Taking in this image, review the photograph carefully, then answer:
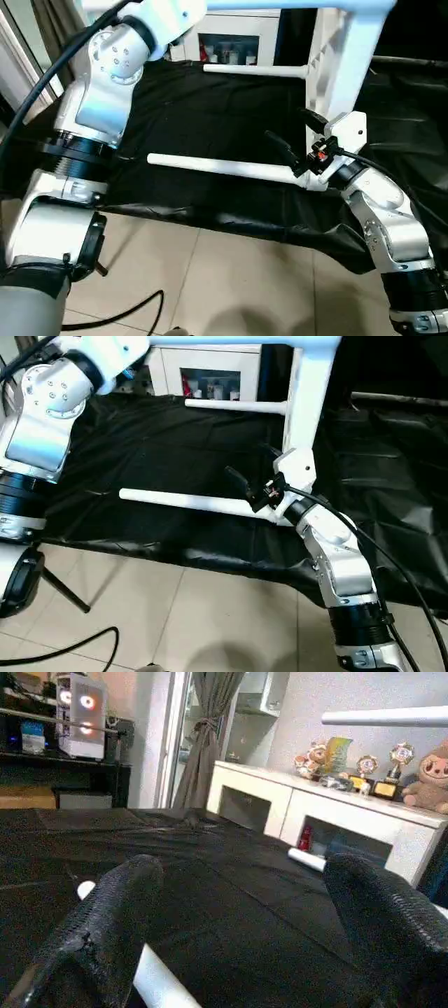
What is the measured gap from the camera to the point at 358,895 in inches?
3.14

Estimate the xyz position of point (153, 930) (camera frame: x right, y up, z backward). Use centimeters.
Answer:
(-9.1, -11.3, -35.1)

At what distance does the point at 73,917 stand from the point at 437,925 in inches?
3.25

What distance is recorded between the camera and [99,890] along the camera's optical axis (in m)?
0.07

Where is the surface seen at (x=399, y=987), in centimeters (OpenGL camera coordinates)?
(4.2, -3.5, -6.5)

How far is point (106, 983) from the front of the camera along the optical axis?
0.06 meters

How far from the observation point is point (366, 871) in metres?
0.08

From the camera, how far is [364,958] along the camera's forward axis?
0.08 m

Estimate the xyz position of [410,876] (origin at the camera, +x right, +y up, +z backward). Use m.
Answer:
(0.391, -0.072, -0.571)

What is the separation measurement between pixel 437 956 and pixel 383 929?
0.55 inches

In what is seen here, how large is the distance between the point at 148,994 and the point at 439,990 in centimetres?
23.6

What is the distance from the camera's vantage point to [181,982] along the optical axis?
0.928ft

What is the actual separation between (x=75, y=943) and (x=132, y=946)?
19 millimetres

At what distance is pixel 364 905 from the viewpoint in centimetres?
7.7

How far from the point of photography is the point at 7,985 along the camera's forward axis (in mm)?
247

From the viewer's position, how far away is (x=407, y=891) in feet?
0.24
